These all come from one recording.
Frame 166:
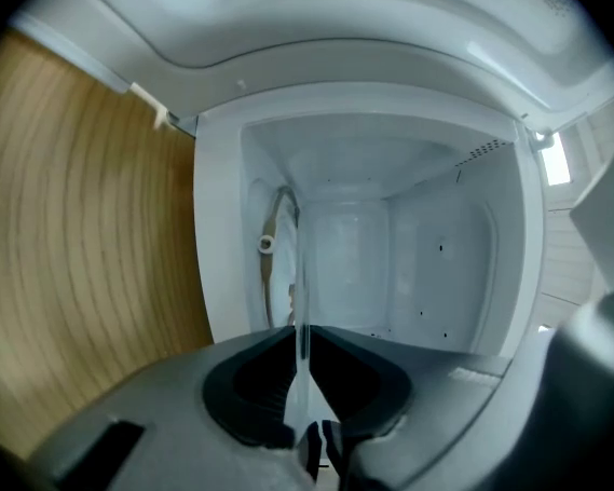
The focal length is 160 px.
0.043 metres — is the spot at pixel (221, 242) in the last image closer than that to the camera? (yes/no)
no
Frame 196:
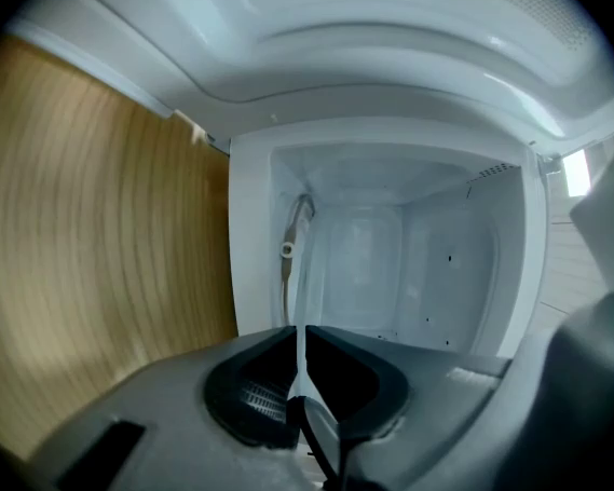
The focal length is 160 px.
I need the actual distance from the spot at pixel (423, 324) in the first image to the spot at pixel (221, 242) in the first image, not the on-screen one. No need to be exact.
around 0.29 metres
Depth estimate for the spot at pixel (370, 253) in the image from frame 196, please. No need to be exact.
around 0.33 metres
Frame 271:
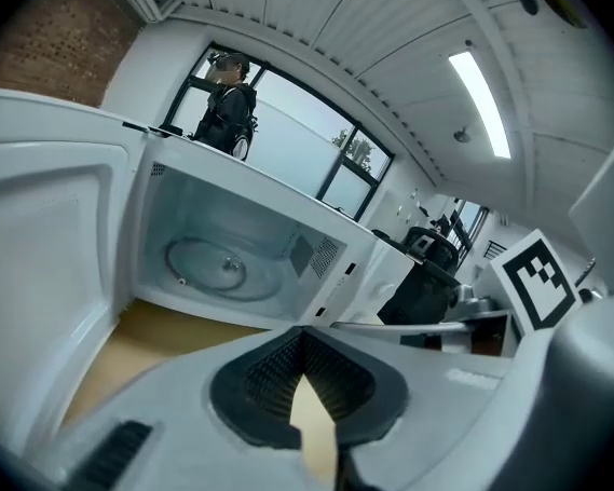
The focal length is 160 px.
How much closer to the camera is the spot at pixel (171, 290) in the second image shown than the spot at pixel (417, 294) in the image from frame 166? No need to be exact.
0.16 metres
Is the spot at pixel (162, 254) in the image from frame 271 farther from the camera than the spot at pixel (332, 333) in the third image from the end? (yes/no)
yes
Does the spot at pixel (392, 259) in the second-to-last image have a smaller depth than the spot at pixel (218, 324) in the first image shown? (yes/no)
no
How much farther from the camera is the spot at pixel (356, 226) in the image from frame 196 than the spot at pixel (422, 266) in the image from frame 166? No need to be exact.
0.11 metres
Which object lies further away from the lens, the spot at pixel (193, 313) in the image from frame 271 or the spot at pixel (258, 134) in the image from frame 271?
the spot at pixel (258, 134) in the image from frame 271
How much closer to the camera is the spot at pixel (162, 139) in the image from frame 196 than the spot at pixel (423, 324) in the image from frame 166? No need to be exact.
0.15 metres
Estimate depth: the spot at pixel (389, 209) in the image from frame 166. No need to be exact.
around 0.31 metres
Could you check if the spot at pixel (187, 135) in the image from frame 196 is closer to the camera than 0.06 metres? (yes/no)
no
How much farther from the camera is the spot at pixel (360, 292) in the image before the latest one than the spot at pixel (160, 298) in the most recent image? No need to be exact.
0.17 metres
